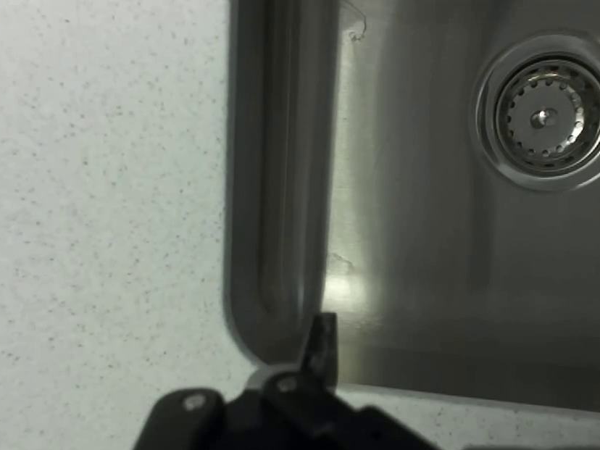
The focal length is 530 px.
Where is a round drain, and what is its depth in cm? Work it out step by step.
Location: (557, 89)
Edges: (556, 34), (556, 190)
Size in pixels = 190 - 34 = 156 px
Real size ≈ 11.1 cm
Depth = focal length * real size / size in pixels = 530 * 11.1 / 156 = 37.7 cm
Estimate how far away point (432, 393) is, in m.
0.286
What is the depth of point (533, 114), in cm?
40.0
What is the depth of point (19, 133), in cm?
26.5
